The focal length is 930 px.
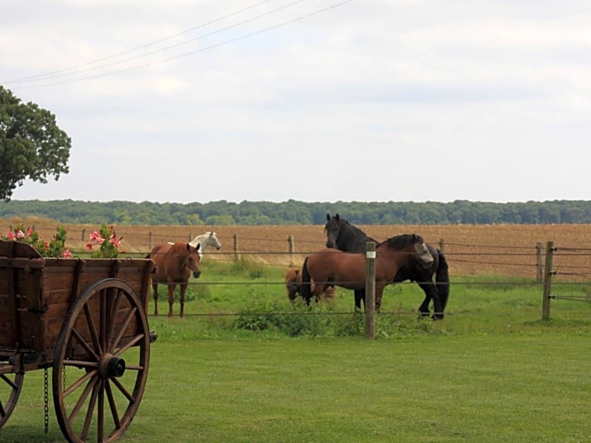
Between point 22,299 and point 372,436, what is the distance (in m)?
2.70

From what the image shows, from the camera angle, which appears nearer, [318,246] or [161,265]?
[161,265]

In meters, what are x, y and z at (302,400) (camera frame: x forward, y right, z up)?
(8.26, 0.06, -1.59)

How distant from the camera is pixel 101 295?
6.22 m

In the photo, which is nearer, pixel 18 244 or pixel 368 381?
pixel 18 244

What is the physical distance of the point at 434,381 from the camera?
946 centimetres

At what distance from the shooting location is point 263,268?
26018 mm

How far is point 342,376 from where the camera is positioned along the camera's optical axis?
9.85 meters

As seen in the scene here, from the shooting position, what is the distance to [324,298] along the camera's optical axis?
15.8 meters

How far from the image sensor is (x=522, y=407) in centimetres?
791

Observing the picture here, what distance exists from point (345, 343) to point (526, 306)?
7.22 m

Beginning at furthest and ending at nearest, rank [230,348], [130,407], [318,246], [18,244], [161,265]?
[318,246]
[161,265]
[230,348]
[130,407]
[18,244]

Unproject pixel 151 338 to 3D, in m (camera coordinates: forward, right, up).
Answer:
(6.91, -1.07, -0.86)

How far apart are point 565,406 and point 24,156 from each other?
45936 millimetres

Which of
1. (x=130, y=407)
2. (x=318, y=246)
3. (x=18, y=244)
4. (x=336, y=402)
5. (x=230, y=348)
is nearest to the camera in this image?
(x=18, y=244)

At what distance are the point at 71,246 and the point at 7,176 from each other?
59.5ft

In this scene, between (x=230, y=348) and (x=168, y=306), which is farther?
(x=168, y=306)

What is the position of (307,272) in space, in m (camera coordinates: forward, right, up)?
(16.36, 0.22, -0.89)

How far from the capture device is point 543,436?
6.69 metres

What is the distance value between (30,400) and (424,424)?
138 inches

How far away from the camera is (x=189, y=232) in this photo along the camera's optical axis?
45168mm

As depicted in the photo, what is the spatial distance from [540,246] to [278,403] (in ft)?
47.7

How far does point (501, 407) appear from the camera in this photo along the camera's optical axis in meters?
7.89
